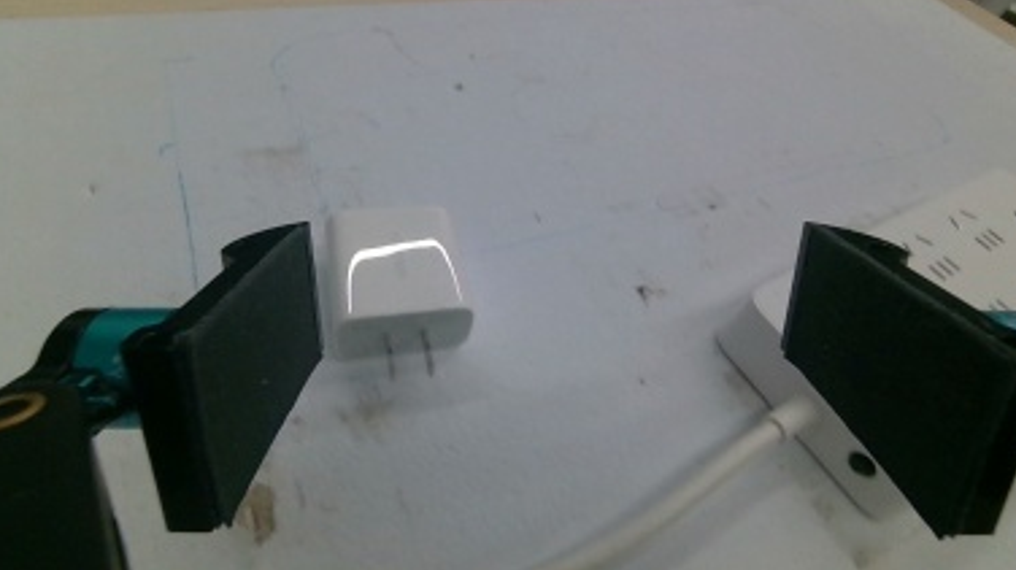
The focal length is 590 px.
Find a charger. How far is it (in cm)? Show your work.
Position in the image: (401, 279)
Edge pixels: (389, 208), (403, 353)
Apparent size = √((403 - 389)² + (353 - 208)²) = 146 px
Real size ≈ 5.4 cm
Depth = focal length × real size / apparent size = 590 × 5.4 / 146 = 21.8 cm
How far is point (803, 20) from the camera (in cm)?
46.9
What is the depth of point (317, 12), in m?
0.35
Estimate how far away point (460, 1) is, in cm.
39.0
